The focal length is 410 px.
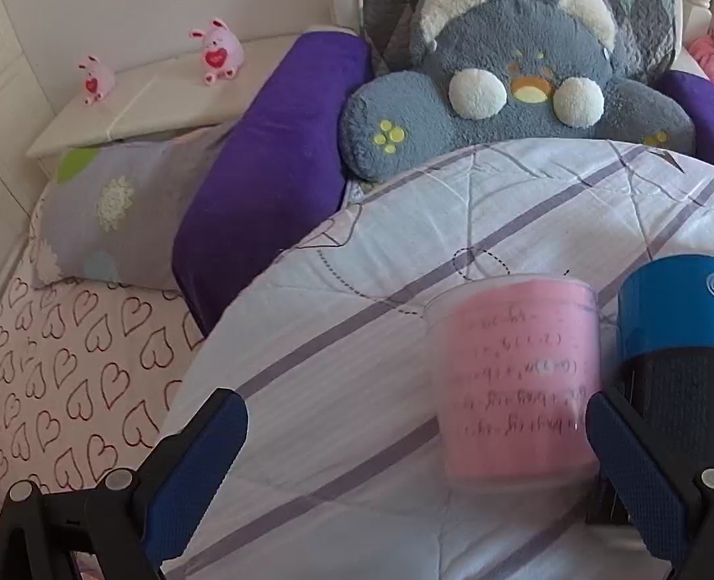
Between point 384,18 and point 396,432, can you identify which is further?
point 384,18

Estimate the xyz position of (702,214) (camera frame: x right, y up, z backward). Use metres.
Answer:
(0.224, 0.048, -0.194)

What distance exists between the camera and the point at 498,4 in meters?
0.536

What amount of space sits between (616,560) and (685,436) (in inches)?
2.72

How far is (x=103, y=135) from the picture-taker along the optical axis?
874mm

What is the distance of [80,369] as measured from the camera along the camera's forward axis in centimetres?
71.3

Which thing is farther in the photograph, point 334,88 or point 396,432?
point 334,88

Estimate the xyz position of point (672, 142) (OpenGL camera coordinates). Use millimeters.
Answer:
(518, 247, -498)

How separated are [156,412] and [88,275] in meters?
0.409

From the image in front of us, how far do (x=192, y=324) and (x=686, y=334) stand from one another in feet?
2.437

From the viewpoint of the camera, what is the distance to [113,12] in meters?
0.908

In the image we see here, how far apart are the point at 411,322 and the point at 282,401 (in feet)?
0.229

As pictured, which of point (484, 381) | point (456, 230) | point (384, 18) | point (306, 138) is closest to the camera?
point (484, 381)

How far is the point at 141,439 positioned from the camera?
0.618 m

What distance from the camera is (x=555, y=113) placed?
58.1 cm

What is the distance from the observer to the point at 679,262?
0.399ft

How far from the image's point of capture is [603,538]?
0.116 metres
